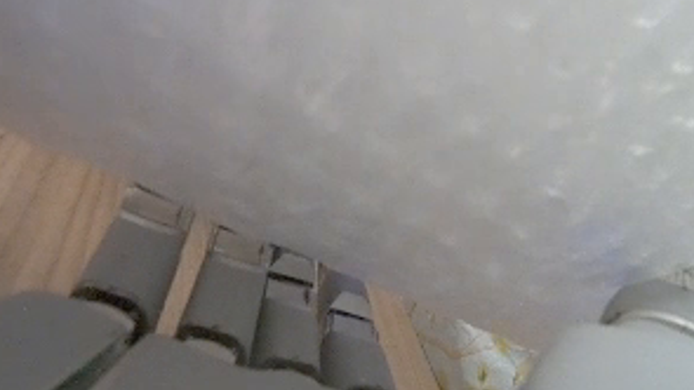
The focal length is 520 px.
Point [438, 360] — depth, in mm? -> 605
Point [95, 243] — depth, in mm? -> 201
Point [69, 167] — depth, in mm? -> 218
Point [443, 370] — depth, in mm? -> 591
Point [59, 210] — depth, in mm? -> 194
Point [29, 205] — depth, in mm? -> 182
